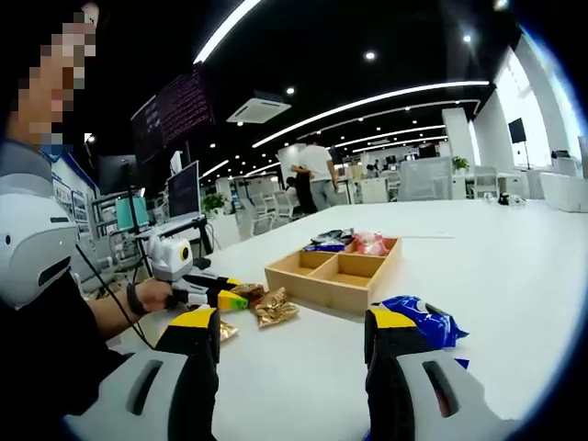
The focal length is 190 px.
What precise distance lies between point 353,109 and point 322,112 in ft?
3.296

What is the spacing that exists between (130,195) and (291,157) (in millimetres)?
4512

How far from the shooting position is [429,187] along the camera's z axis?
1078 millimetres

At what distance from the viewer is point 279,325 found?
252mm

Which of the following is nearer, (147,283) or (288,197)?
(147,283)

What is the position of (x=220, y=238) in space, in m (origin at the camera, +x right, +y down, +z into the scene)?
(-0.798, 0.158, 2.018)

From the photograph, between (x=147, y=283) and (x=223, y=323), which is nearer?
(x=223, y=323)

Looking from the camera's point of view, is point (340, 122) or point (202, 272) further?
point (340, 122)

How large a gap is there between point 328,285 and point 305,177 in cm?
284.3

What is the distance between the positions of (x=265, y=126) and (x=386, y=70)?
319.3 cm

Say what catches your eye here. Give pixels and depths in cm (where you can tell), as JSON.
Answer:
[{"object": "blue packet", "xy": [418, 322]}, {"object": "tray", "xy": [334, 292], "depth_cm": 25.6}]

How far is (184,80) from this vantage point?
23.77 inches

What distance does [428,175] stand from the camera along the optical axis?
3.541ft

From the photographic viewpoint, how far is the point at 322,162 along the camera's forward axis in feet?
9.308

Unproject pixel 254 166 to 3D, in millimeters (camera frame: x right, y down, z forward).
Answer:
(-1094, -1656, 5360)

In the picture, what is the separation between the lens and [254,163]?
17.563ft

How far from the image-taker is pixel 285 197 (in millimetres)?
3925

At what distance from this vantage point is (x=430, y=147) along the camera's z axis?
15.005 feet
